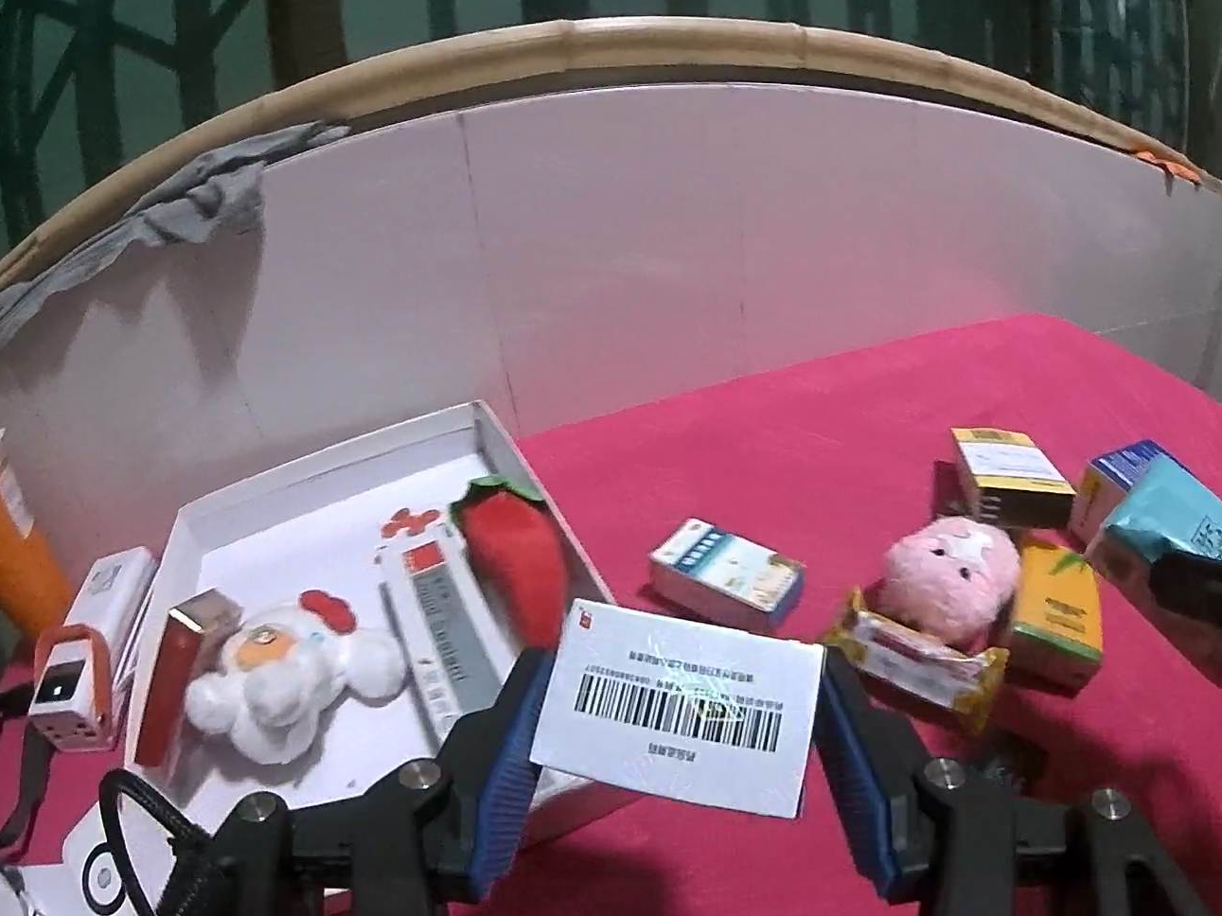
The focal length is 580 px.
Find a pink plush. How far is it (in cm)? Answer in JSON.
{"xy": [952, 577], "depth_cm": 23.6}
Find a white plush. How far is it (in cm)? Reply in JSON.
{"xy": [285, 677], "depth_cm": 18.3}
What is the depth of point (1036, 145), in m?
0.476
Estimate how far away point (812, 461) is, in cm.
37.7
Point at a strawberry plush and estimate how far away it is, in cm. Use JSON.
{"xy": [512, 554], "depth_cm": 25.7}
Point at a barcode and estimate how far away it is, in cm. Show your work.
Location: (682, 705)
Edge pixels: (578, 693), (779, 729)
Apparent size = √((779 − 578)² + (729 − 693)²) = 204 px
Physical size ≈ 3.5 cm
Depth = focal length × physical size / apparent size = 580 × 3.5 / 204 = 10.0 cm
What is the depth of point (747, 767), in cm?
9.0
